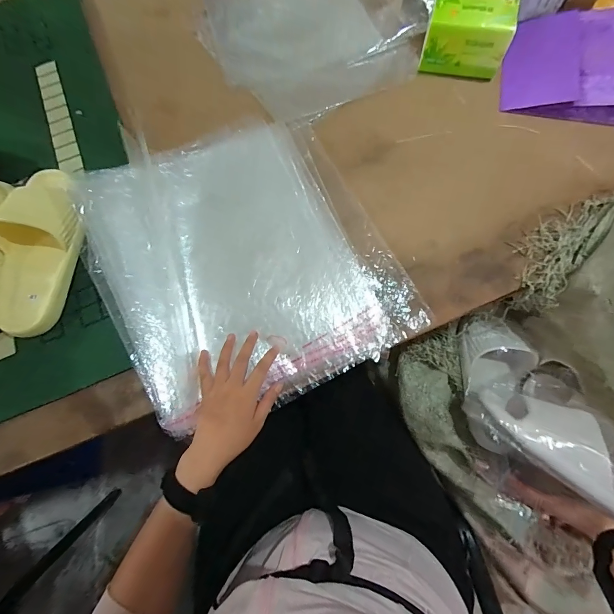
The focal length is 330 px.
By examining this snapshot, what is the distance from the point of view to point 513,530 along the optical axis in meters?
0.477

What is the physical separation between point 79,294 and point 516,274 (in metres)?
0.631

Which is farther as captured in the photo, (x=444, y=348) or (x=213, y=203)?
(x=444, y=348)

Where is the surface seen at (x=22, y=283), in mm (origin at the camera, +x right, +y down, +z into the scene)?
(-387, -32, 448)

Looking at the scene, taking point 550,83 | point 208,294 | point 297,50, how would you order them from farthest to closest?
1. point 297,50
2. point 550,83
3. point 208,294

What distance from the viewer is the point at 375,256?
482mm

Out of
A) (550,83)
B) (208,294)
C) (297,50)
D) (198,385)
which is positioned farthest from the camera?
(297,50)

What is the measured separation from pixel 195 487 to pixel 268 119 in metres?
0.543

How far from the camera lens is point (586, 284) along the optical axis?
1.490ft

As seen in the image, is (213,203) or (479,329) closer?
(213,203)

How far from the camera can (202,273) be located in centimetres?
48.1

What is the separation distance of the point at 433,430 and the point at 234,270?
39.6 centimetres

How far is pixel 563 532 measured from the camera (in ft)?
1.631

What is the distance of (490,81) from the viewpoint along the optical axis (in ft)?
1.888

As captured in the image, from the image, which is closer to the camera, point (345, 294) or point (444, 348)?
point (345, 294)

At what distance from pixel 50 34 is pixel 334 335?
76.3cm

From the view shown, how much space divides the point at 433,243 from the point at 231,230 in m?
0.303

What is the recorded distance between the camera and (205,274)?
1.577 feet

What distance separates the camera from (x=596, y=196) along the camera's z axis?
497mm

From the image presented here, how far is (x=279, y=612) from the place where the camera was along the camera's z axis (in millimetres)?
247

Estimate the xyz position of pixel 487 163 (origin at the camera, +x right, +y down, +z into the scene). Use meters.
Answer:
(0.283, -0.225, 0.517)

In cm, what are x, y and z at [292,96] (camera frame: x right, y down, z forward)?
(-2.7, -37.7, 58.9)

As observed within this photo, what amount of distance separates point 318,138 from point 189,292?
0.321m
